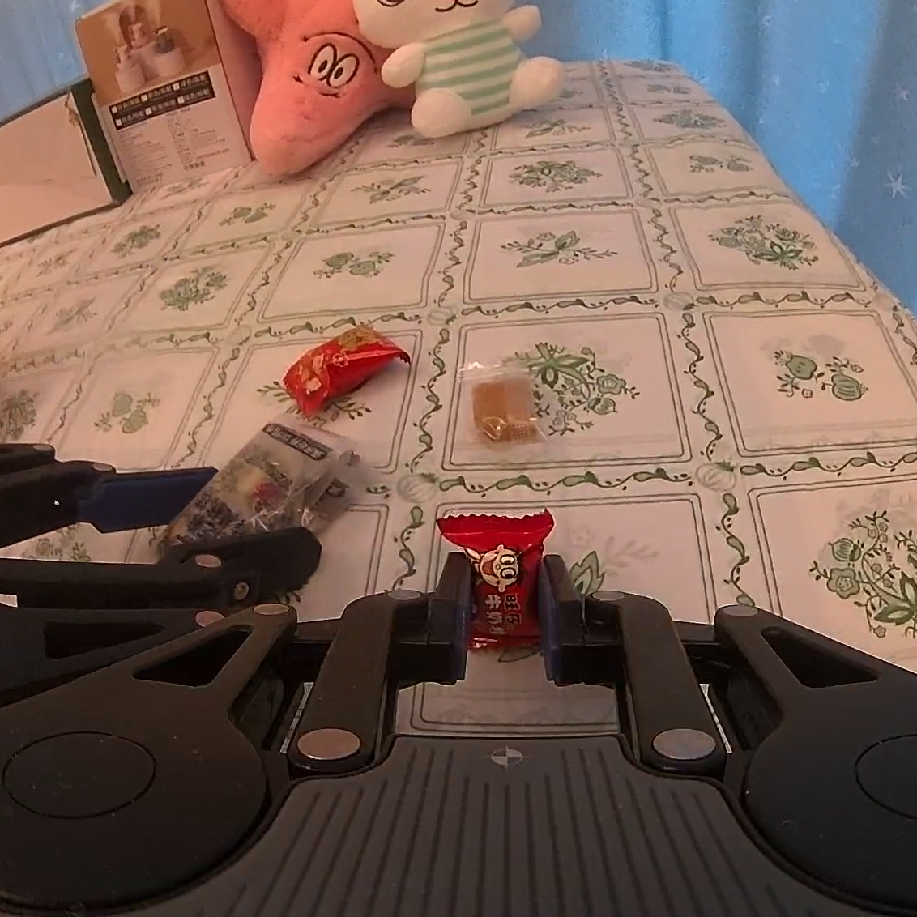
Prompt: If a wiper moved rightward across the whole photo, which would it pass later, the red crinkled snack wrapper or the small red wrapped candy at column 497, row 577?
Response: The small red wrapped candy

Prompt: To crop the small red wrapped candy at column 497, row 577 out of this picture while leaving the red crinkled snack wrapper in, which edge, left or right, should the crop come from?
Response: Right

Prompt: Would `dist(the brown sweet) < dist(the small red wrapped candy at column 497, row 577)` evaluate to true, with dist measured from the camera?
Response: No

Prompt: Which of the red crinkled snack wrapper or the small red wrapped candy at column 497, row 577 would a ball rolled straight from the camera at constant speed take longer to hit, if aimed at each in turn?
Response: The red crinkled snack wrapper

